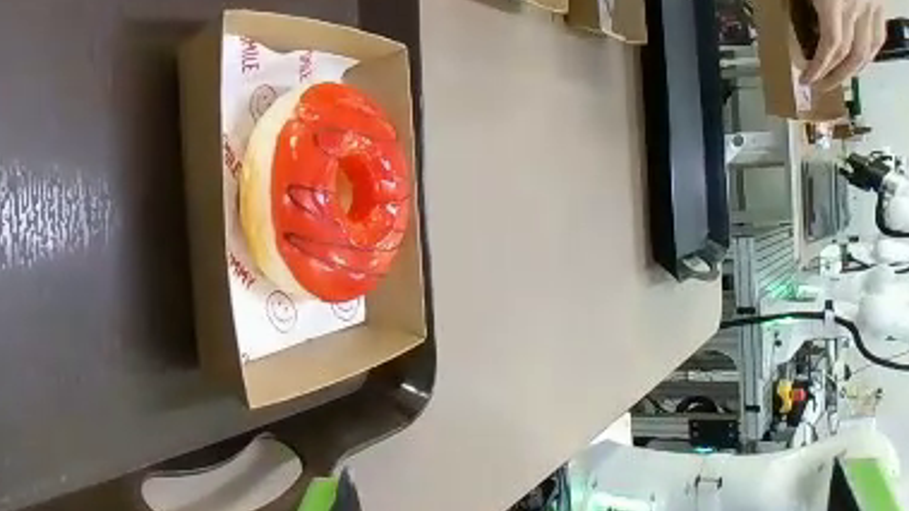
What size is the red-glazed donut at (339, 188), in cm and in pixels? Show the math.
True span: about 9.0 cm
Opposite edges: (327, 85), (327, 301)
Span in pixels = 301 - 85 = 216 px
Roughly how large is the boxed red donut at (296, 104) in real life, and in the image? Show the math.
True span: about 15.3 cm
Opposite edges: (290, 18), (314, 389)
Span in pixels = sqrt((314 - 290)^2 + (389 - 18)^2) = 372 px
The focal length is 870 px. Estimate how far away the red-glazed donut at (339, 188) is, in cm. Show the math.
Distance from the camera = focal length * true span / span in pixels = 870 * 9.0 / 216 = 36.2 cm
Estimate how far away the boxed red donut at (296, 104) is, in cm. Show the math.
Distance from the camera = focal length * true span / span in pixels = 870 * 15.3 / 372 = 35.8 cm
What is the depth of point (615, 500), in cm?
105.5
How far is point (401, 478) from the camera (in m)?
0.444
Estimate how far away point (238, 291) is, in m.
0.326
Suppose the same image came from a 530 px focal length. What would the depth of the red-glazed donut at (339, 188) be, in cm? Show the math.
Distance from the camera = focal length * true span / span in pixels = 530 * 9.0 / 216 = 22.1 cm
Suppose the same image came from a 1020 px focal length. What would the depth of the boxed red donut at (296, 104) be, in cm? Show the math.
Distance from the camera = focal length * true span / span in pixels = 1020 * 15.3 / 372 = 42.0 cm
